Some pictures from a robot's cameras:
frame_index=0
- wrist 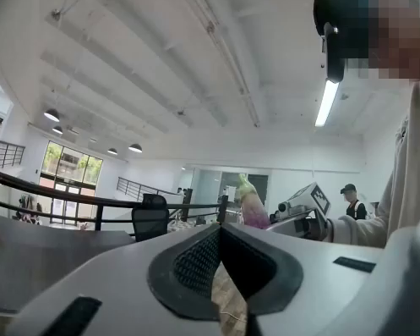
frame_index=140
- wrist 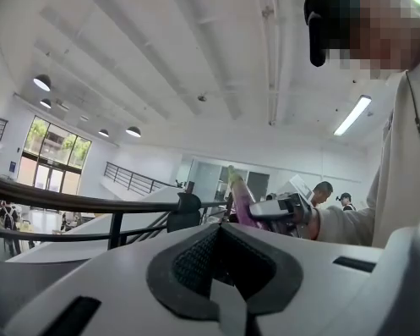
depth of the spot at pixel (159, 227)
From where the picture was taken, the spot at pixel (159, 227) is about 3.5 ft away.
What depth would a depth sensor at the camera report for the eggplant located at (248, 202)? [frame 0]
The camera sees the eggplant located at (248, 202) at a depth of 0.7 ft.
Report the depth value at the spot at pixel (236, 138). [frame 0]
The distance between the camera and the spot at pixel (236, 138) comes out to 12.4 ft.
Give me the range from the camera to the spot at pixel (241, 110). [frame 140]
The spot at pixel (241, 110) is at a depth of 11.2 ft.
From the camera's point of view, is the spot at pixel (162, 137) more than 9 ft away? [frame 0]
Yes
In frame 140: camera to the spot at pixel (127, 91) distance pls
Looking through the camera, the spot at pixel (127, 91) is about 11.4 ft away.
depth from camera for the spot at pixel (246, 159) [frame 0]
The camera is separated from the spot at pixel (246, 159) by 11.4 ft.
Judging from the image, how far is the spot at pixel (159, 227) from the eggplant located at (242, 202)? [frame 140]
The real-world distance between the spot at pixel (159, 227) and the eggplant located at (242, 202) is approximately 3.6 ft.
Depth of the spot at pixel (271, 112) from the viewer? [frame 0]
The spot at pixel (271, 112) lies at roughly 9.3 ft from the camera.
